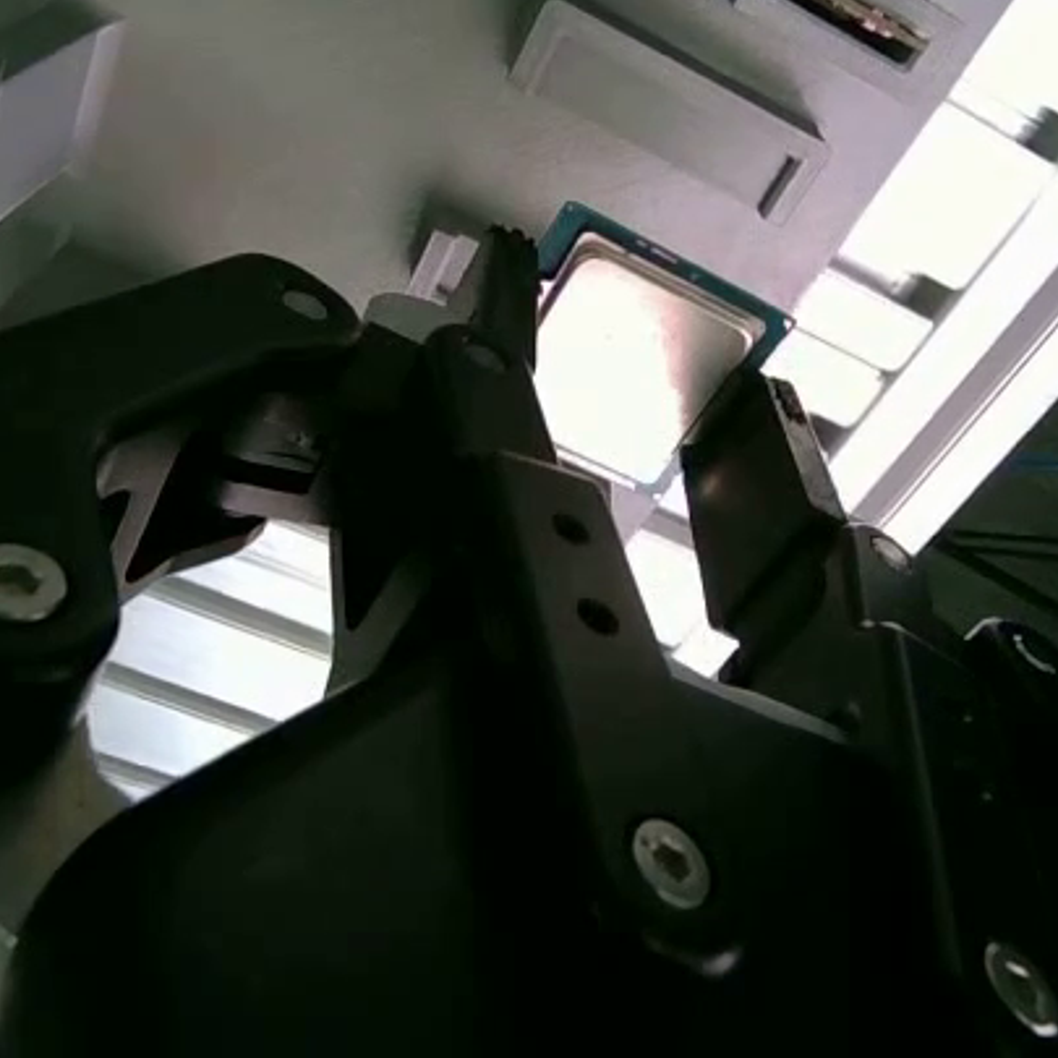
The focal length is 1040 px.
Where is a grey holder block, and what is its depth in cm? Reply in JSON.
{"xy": [583, 64], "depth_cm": 18.1}
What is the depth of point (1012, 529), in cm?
133.6
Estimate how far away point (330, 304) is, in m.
0.113
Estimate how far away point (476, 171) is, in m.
0.202
